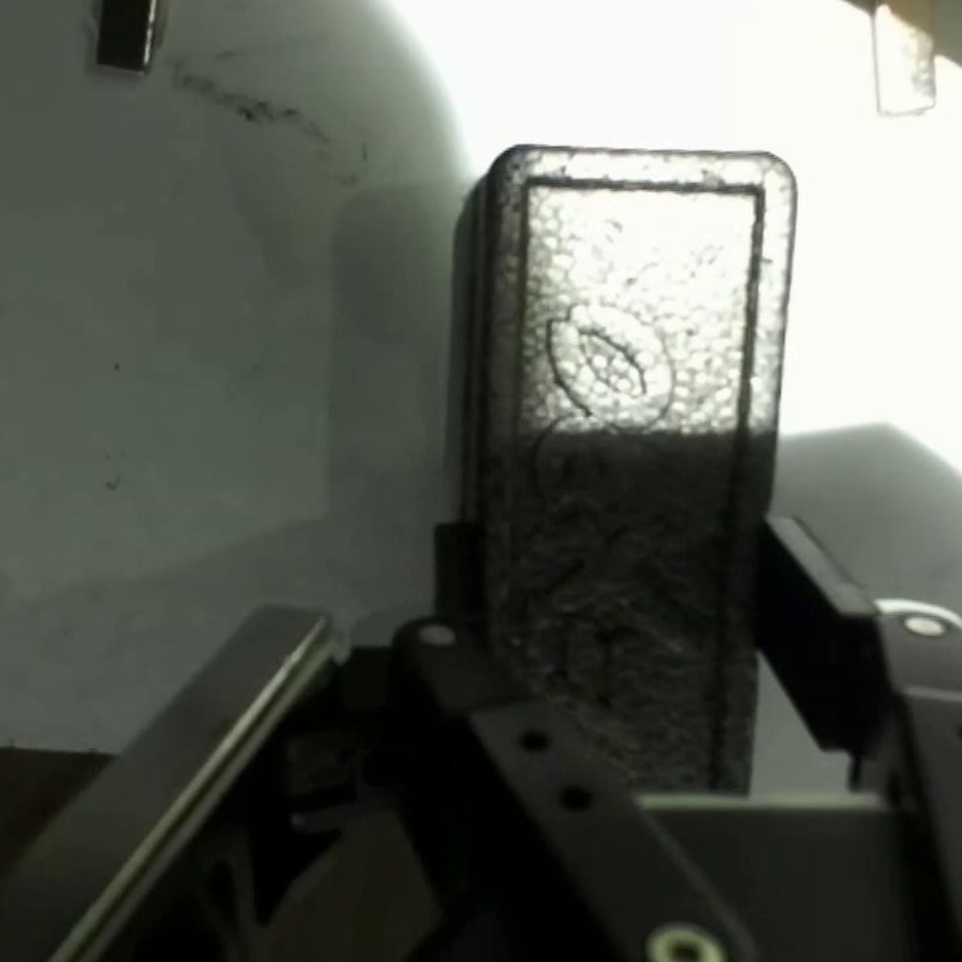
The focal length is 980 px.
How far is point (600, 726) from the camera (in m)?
0.164
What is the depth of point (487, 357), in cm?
16.3
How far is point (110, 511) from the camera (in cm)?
19.8
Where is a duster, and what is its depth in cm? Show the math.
Pixel: (636, 307)
Opposite edges: (464, 454), (771, 477)
Apparent size = sqrt((771 - 464)^2 + (477 - 454)^2) = 308 px
Physical size ≈ 5.1 cm
Distance = focal length * physical size / apparent size = 980 * 5.1 / 308 = 16.2 cm
